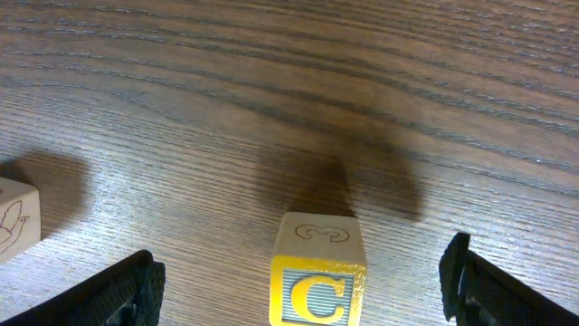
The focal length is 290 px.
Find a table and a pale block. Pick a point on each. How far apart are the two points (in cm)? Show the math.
Table: at (270, 81), depth ≈ 10.4 cm
Pale block: at (14, 222), depth ≈ 12.4 cm
Gap in the image plane ≈ 12.3 cm
Depth gap = 12.4 - 10.4 = 2.0 cm
Total distance = √(gap in the image plane² + depth gap²) = √(12.3² + 2.0²) = 12.5 cm
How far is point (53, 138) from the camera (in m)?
0.123
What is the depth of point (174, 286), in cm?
13.9
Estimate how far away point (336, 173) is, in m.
0.112
